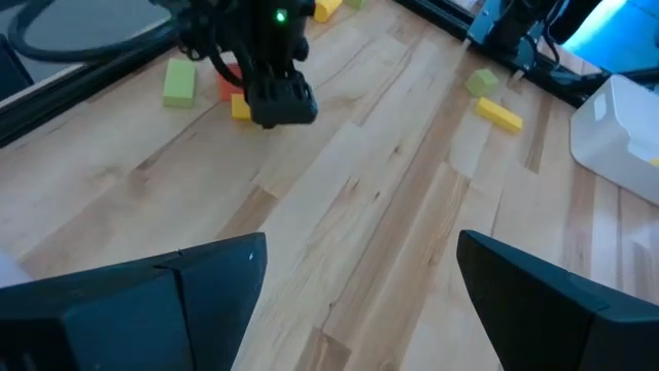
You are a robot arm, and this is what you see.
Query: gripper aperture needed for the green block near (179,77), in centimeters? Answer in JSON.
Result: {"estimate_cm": 3.0}
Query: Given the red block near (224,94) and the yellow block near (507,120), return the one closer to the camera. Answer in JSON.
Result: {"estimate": "red block"}
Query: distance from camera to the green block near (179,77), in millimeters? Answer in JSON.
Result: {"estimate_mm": 370}
